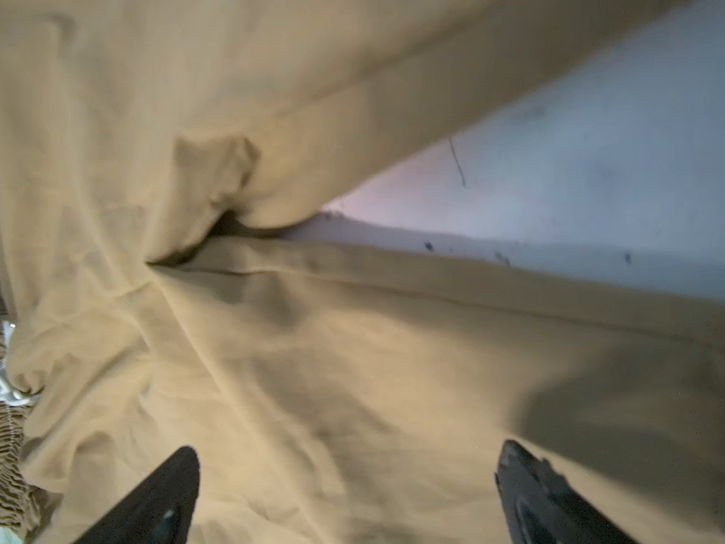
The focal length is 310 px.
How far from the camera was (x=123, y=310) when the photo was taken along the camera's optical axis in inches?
6.71

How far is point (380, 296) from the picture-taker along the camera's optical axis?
12.2 cm

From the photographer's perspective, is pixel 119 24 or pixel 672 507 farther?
pixel 119 24

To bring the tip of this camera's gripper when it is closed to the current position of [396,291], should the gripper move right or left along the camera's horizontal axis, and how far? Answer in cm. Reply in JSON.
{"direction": "right", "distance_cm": 2.0}

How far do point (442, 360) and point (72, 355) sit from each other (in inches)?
10.22

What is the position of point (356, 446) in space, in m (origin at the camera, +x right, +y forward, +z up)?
(-0.003, 0.129, -0.070)

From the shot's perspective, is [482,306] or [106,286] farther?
[106,286]

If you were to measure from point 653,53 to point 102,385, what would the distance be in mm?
317

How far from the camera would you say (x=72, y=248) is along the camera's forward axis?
185 millimetres

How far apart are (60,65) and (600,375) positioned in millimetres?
298

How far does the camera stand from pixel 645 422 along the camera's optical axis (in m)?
0.100

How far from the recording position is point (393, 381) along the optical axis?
12.5 cm

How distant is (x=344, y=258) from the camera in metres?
0.126

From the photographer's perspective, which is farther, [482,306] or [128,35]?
[128,35]

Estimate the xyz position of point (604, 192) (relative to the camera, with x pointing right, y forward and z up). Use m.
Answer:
(0.075, 0.101, 0.023)

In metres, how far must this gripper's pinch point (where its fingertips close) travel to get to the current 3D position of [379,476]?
0.047

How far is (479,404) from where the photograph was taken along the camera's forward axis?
11.3cm

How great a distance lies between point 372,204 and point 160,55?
12.8cm

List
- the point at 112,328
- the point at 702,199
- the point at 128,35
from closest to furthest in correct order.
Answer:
the point at 702,199
the point at 128,35
the point at 112,328

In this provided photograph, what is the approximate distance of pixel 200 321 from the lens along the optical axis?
0.123 metres

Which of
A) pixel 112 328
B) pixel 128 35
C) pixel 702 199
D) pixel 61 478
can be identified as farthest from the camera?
pixel 61 478

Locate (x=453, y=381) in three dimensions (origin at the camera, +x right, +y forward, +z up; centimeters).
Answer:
(3.3, 11.6, -3.9)

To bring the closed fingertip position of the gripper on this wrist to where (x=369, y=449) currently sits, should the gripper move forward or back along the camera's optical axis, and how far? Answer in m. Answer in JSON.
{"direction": "forward", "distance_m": 0.036}

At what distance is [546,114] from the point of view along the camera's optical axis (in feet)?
0.344

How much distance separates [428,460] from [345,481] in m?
0.036

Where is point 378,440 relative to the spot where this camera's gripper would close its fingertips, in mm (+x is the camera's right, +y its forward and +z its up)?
(14, 36, -14)

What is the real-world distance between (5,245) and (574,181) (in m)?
0.336
